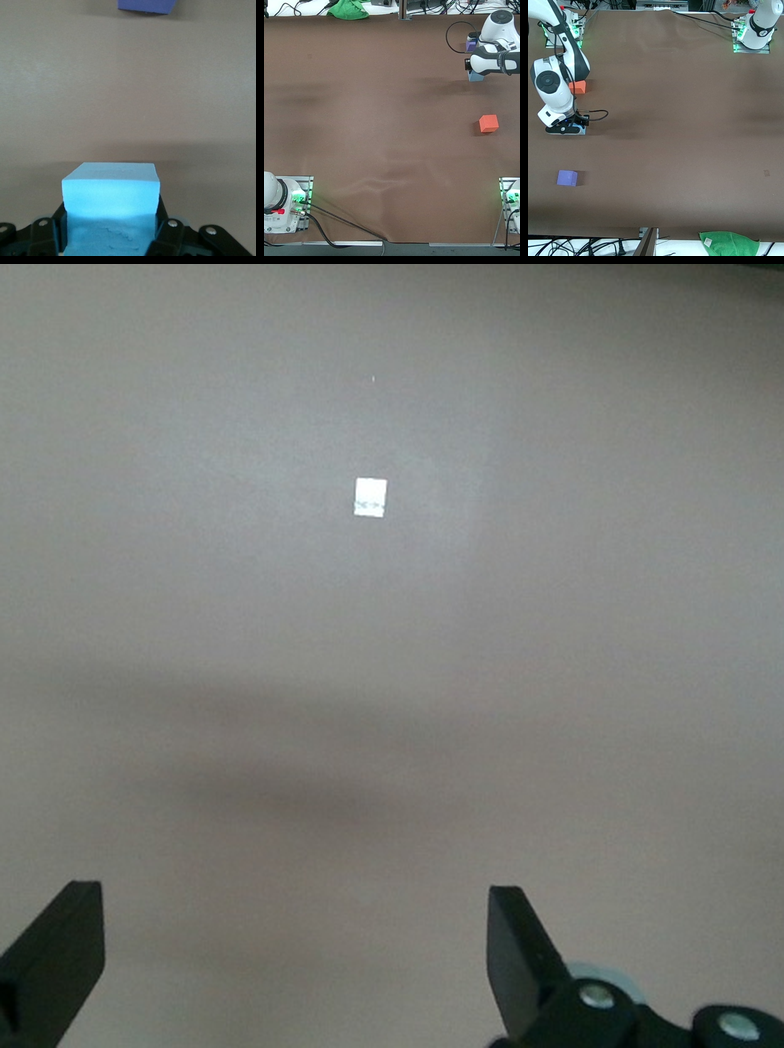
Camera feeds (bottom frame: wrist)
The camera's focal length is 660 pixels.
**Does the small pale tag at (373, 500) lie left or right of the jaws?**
Right.

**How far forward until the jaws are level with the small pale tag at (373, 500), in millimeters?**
388 millimeters.

